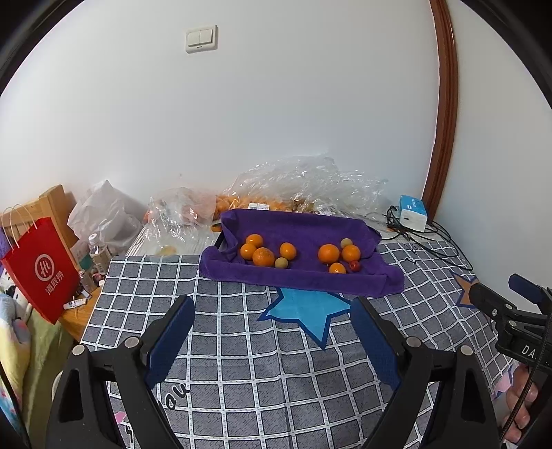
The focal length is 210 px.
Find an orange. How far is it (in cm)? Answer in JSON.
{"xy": [328, 253], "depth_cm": 39.0}
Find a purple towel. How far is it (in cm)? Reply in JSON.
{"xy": [307, 231], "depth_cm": 50.2}
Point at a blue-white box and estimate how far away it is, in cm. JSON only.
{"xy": [413, 216], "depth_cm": 52.5}
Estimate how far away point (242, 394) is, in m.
0.207
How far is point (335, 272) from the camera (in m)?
0.363
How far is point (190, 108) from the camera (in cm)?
47.6
